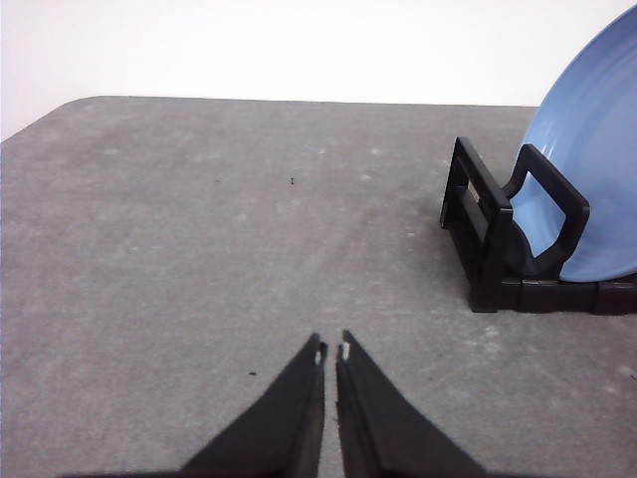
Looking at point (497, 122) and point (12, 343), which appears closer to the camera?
point (12, 343)

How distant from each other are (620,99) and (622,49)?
0.039m

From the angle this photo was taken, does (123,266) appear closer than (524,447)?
No

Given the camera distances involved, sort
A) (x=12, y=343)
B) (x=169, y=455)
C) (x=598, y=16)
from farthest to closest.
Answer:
1. (x=598, y=16)
2. (x=12, y=343)
3. (x=169, y=455)

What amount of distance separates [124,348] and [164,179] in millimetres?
237

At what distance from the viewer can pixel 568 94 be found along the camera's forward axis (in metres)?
0.375

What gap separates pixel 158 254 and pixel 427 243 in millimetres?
218

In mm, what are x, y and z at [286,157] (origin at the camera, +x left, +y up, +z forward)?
(53, 94, 525)

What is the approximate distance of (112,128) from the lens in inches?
23.26

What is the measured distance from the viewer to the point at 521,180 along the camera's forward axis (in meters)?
0.367

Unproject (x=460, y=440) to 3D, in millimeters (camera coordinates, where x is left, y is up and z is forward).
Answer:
(-64, -101, 227)

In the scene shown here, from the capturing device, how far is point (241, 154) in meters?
0.528

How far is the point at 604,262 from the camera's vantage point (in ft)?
0.971

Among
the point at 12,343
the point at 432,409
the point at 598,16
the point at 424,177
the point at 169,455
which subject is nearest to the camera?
the point at 169,455

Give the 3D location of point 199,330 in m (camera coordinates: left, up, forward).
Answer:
(0.084, -0.058, 0.288)

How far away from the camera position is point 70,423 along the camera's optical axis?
230 mm

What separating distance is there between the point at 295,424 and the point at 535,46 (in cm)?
73.1

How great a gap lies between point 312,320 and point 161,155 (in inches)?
12.71

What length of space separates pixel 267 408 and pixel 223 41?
68.0 cm

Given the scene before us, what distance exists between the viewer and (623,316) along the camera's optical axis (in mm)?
309

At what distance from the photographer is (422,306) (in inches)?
12.29

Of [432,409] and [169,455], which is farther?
[432,409]

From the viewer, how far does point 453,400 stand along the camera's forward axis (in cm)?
24.7
